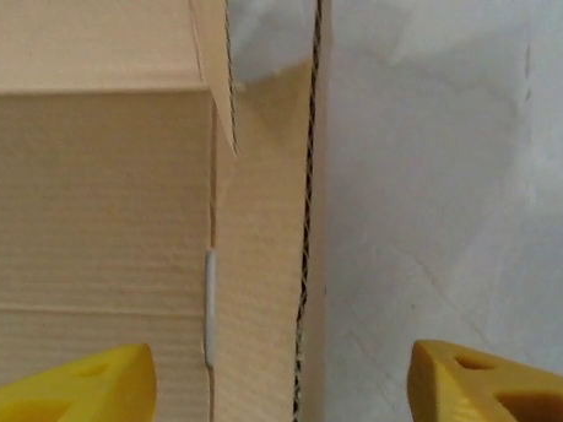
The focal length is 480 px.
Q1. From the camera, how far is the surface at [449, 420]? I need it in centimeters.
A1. 7.4 cm

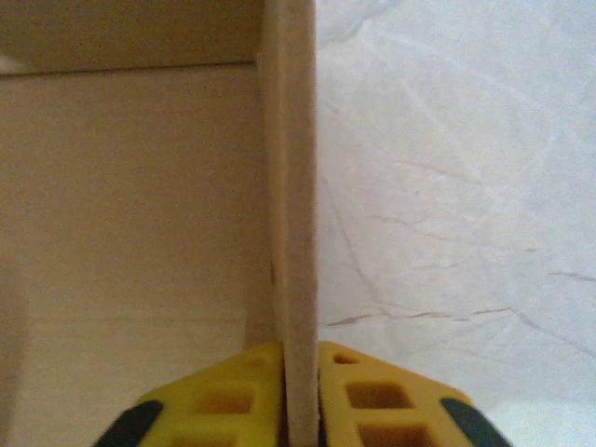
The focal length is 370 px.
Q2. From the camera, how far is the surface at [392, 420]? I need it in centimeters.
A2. 5.8 cm

